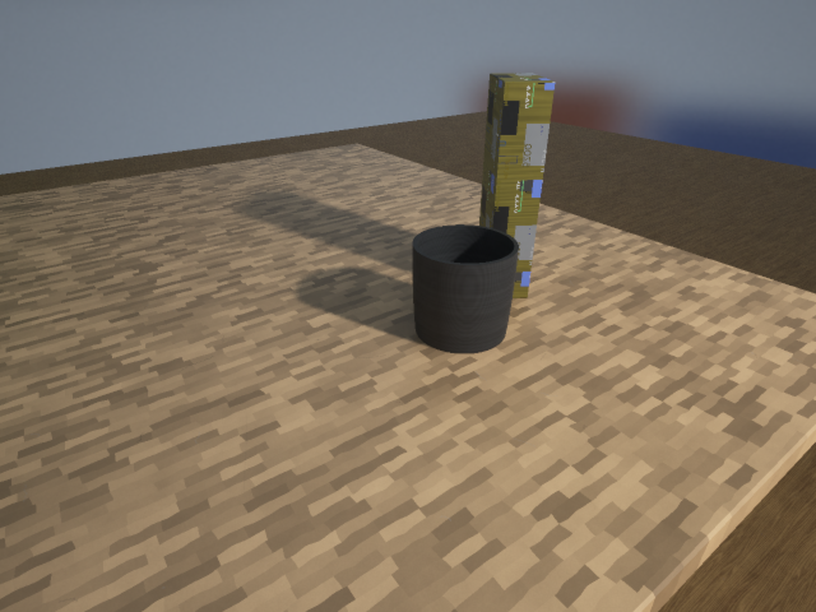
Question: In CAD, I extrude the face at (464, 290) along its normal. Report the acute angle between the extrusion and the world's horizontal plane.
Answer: 0°.

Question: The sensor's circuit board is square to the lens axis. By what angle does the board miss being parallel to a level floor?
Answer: 61°.

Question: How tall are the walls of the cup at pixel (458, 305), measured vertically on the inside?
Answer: 0.082 m.

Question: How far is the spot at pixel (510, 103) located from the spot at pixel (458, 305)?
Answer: 0.176 m.

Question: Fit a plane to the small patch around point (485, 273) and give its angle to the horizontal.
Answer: 90°.

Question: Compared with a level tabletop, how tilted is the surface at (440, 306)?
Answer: 88°.

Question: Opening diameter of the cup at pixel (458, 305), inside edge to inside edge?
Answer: 0.081 m.

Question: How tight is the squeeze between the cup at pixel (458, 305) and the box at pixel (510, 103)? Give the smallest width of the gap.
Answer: 0.020 m.

